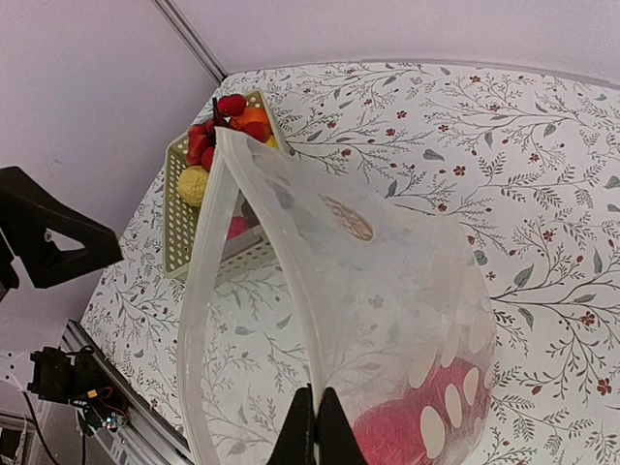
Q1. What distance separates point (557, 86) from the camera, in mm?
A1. About 386 mm

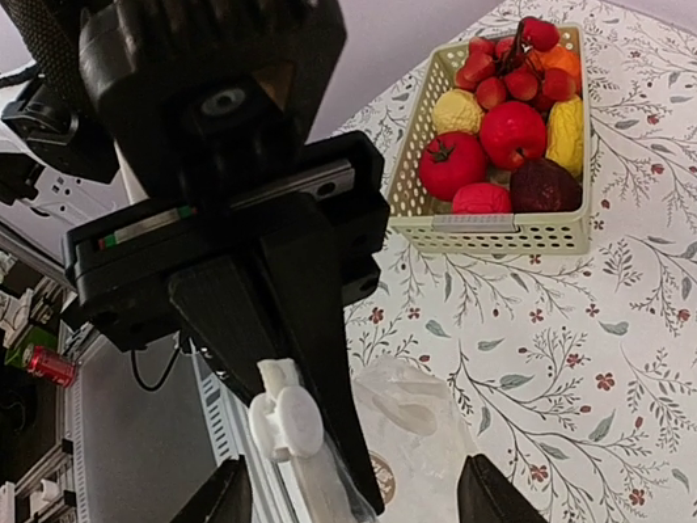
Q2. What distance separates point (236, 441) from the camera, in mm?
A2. About 511 mm

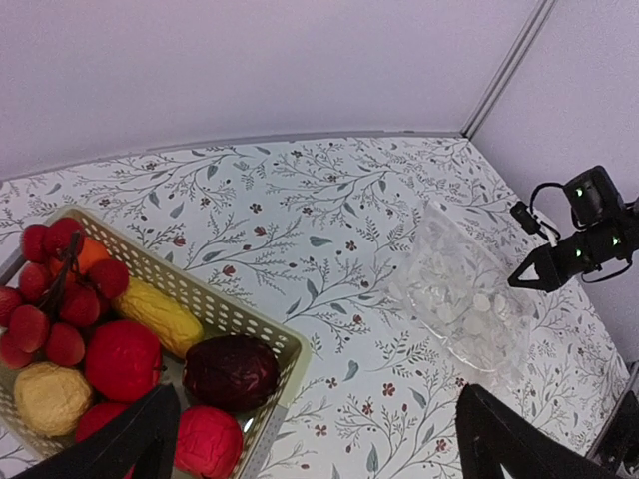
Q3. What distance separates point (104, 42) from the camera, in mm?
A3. About 328 mm

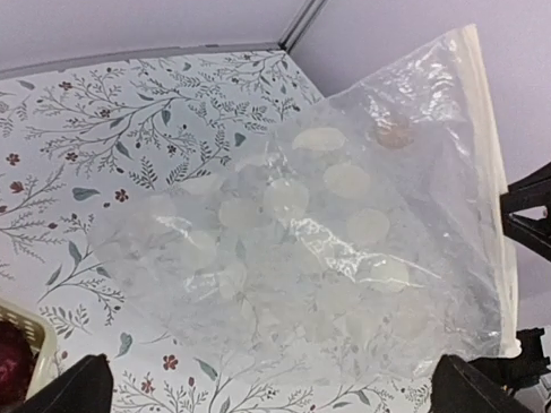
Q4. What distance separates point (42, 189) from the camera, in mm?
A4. About 382 mm

